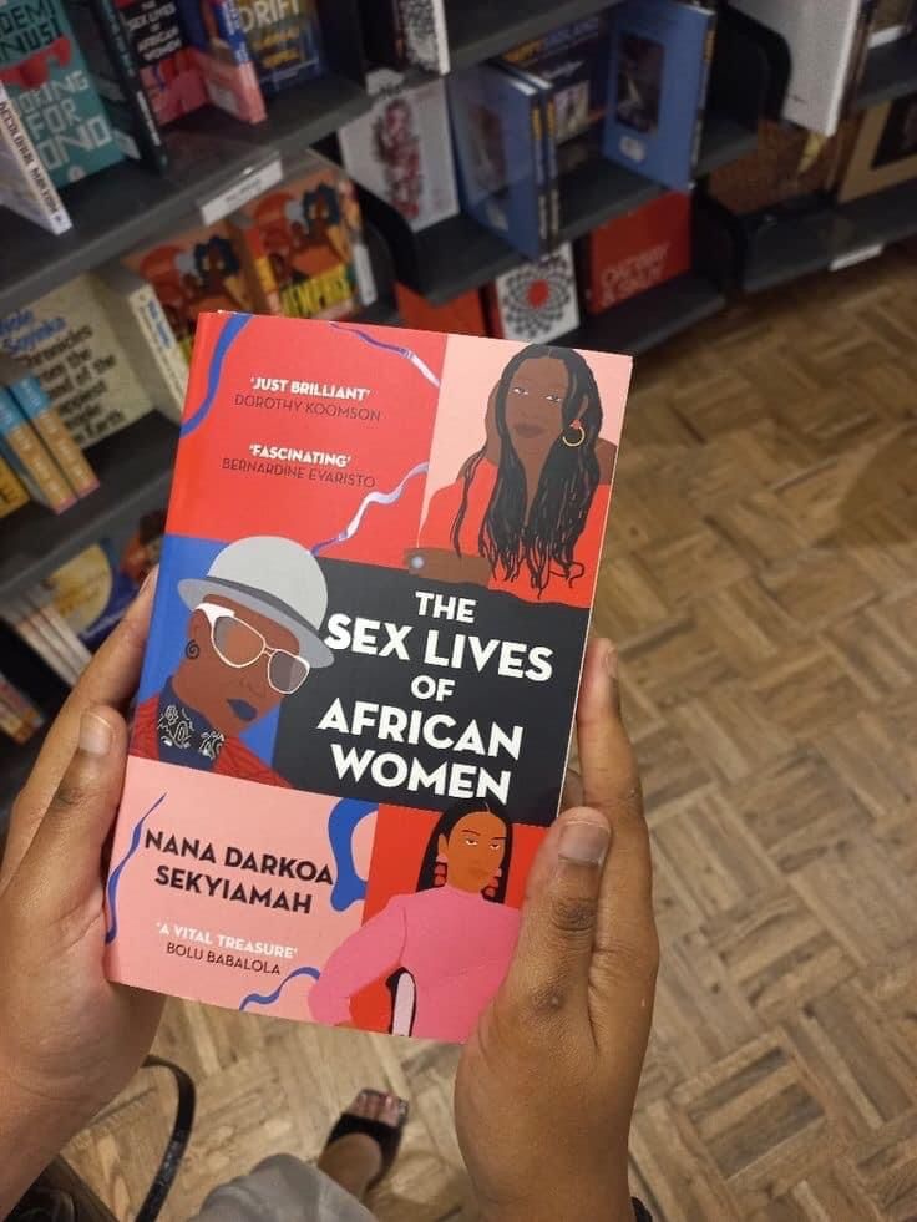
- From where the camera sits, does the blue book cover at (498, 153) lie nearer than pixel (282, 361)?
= nope
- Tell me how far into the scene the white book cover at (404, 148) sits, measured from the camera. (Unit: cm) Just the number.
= 145.3
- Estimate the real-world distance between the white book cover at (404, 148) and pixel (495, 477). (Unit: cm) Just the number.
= 77.2
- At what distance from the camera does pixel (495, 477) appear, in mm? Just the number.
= 828
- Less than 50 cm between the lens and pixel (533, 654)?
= nope
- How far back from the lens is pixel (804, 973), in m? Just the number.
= 1.336
